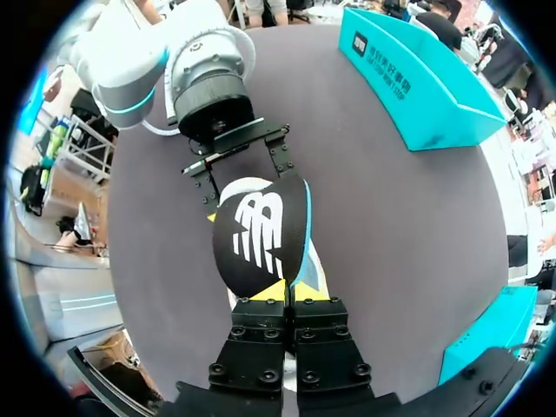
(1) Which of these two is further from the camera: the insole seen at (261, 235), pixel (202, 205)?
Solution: pixel (202, 205)
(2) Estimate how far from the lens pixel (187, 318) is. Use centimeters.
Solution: around 22.0 centimeters
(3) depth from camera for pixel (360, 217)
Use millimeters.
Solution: around 245 millimeters
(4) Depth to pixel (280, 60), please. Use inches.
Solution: around 12.5 inches
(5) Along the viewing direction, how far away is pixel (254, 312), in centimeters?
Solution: around 7.6 centimeters
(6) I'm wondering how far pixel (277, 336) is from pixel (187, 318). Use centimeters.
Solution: around 24.7 centimeters
